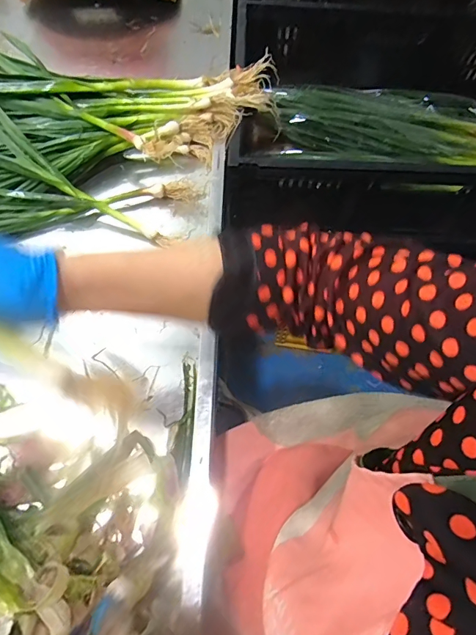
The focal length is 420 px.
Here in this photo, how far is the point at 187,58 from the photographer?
0.715 meters

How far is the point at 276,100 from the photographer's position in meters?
0.734

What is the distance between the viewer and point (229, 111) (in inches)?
23.76

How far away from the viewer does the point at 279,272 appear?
32.3 cm

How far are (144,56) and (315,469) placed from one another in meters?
0.727

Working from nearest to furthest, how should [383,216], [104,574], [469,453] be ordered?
[469,453]
[104,574]
[383,216]

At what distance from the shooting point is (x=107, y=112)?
609mm

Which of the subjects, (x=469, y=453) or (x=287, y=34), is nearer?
(x=469, y=453)

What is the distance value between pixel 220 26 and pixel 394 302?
0.707 m

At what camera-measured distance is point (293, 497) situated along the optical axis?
0.511 metres

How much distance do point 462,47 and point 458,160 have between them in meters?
0.318

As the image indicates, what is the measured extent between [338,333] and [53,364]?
0.219 metres

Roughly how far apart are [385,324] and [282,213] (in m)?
0.555

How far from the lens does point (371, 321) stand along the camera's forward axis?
0.946 feet

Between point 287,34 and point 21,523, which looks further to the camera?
point 287,34

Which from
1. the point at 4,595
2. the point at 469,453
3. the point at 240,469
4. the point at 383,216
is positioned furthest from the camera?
the point at 383,216

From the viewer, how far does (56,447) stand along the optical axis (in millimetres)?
482

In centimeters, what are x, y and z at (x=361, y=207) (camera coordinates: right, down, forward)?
(22.6, -20.2, 74.3)

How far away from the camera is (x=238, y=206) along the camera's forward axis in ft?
2.364

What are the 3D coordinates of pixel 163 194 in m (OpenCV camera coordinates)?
(-0.105, -0.176, 0.593)

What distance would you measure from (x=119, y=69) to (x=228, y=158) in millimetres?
301

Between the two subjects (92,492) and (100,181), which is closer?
(92,492)

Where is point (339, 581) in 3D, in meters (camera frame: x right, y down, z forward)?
(0.067, 0.169, 0.285)
